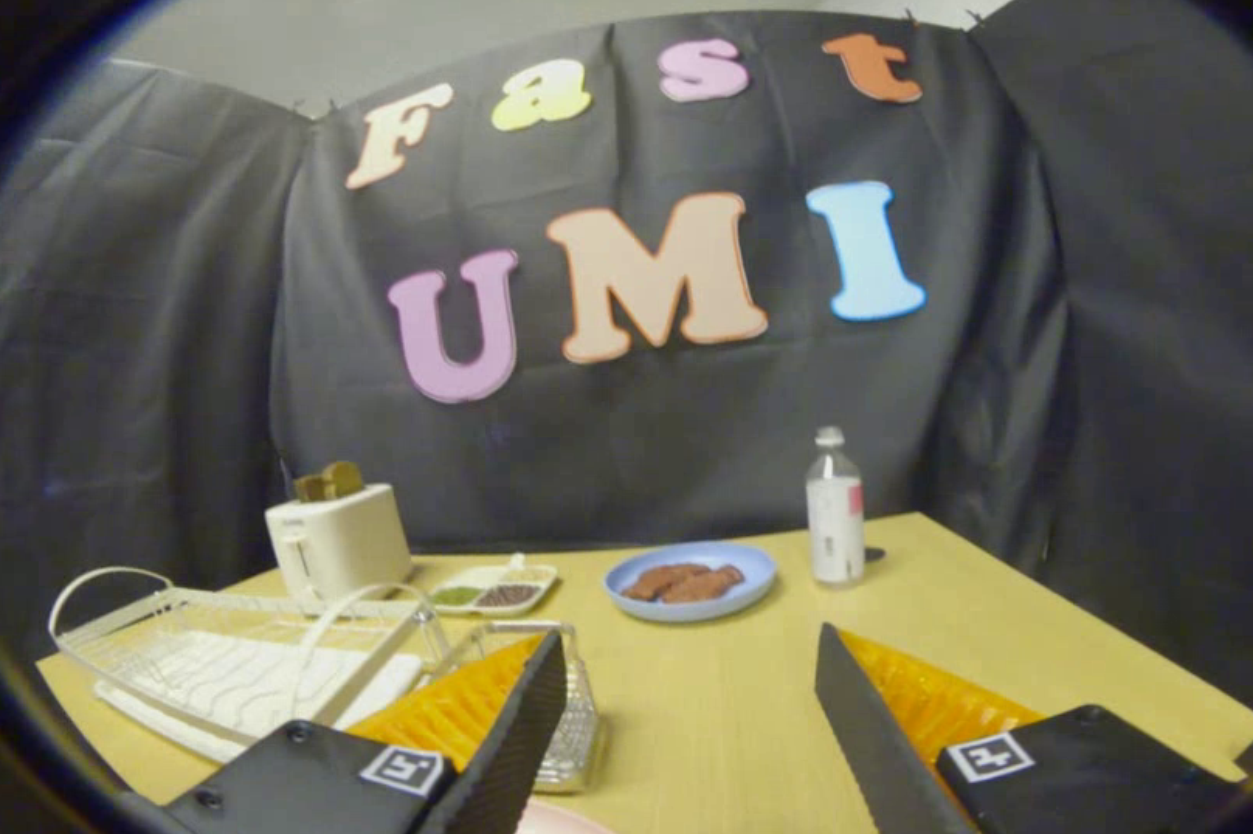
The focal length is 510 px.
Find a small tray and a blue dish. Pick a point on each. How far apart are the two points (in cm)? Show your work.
Small tray: pixel (493, 589), depth ≈ 57.7 cm
Blue dish: pixel (715, 554), depth ≈ 63.4 cm
Offset across the image ≈ 28.3 cm
Depth offset = 63.4 - 57.7 = 5.7 cm
Total distance = √(offset across the image² + depth offset²) = √(28.3² + 5.7²) = 28.9 cm
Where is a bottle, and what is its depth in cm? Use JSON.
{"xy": [831, 473], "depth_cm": 50.7}
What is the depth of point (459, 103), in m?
0.837
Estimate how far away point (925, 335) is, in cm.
76.1
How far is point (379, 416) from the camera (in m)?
0.905
